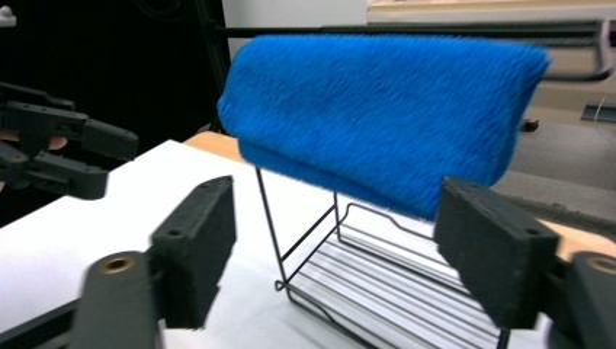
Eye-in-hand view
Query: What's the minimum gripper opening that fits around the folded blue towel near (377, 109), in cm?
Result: 7.7 centimeters
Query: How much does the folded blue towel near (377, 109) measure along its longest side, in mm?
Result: 158 millimeters
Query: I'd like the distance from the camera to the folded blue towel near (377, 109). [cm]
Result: 14.4 centimeters
